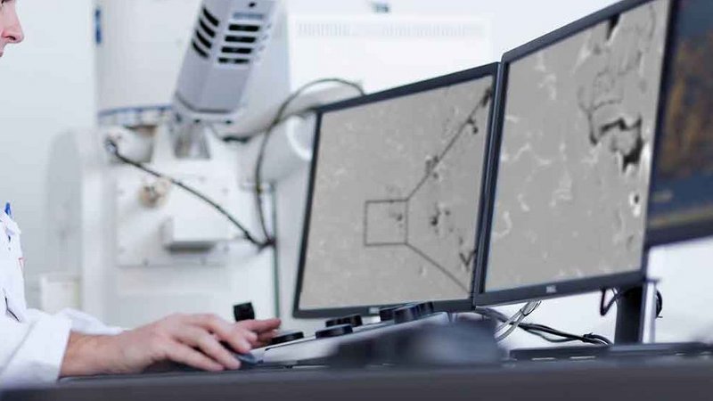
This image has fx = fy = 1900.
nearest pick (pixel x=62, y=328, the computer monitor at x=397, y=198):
pixel x=62, y=328
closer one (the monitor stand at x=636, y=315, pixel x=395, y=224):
the monitor stand at x=636, y=315
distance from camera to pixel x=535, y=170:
261 cm
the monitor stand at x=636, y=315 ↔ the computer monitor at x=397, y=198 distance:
63 cm
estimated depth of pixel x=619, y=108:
241 cm
